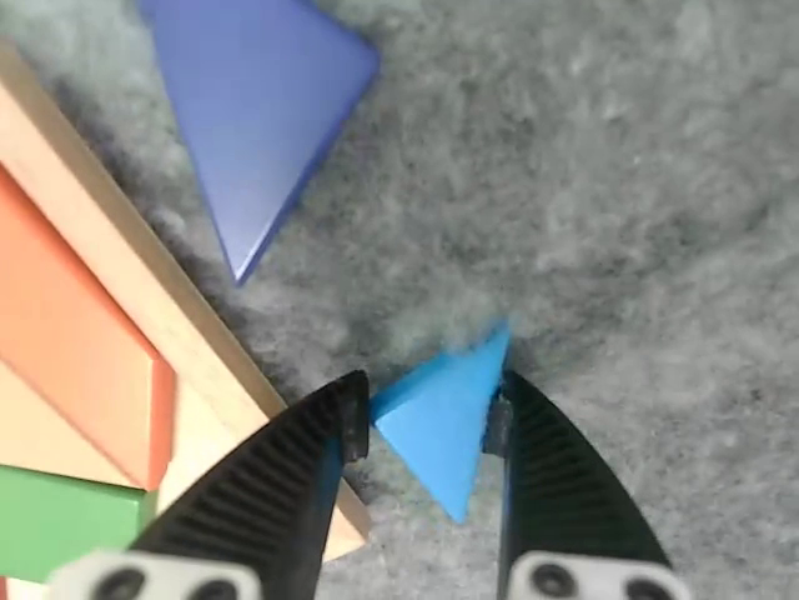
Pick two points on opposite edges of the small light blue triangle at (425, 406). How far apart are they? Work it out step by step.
Real span ≈ 2.4 cm
Edge pixels: (377, 394), (487, 423)
Span in the image = √((487 - 377)² + (423 - 394)²) = 114 px
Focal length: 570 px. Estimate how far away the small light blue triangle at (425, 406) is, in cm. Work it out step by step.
Distance from the camera = focal length × real span / span in the image = 570 × 2.4 / 114 = 12.0 cm
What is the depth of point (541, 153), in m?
0.099
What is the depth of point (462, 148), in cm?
10.0
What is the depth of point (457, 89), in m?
0.096
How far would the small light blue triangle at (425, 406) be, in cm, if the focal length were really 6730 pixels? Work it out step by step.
Distance from the camera = focal length × real span / span in the image = 6730 × 2.4 / 114 = 141.7 cm
